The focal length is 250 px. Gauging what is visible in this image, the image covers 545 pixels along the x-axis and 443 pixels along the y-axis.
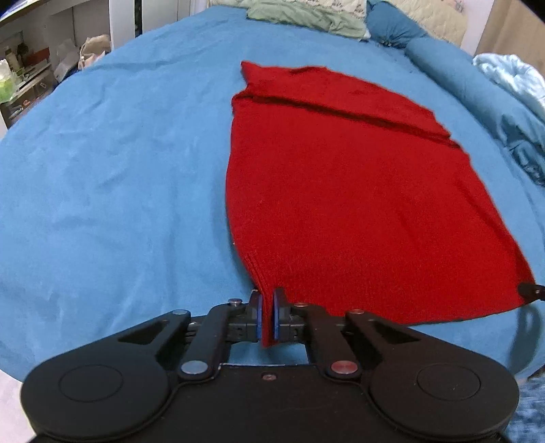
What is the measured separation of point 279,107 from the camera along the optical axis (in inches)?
13.13

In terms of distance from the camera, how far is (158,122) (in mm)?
280

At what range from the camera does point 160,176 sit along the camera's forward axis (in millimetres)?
226

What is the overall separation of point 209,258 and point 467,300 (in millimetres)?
253

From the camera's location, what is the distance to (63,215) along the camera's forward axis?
180 millimetres

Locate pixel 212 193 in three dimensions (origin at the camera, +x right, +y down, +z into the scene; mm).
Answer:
(-51, -38, 222)

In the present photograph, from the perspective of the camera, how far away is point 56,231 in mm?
169

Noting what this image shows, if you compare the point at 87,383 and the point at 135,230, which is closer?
the point at 87,383

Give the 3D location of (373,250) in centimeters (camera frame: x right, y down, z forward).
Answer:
(9.2, 1.3, 20.8)

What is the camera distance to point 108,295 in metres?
0.15

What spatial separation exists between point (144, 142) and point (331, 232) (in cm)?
22.8

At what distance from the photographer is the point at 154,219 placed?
197 mm

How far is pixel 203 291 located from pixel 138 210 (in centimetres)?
9.5

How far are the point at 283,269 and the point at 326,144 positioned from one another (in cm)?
19.2

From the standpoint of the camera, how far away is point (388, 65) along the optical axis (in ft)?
2.38

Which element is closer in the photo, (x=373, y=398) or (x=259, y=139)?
(x=373, y=398)

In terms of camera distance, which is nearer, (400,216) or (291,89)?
(400,216)

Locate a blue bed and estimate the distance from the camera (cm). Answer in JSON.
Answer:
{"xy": [102, 177], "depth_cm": 21.3}
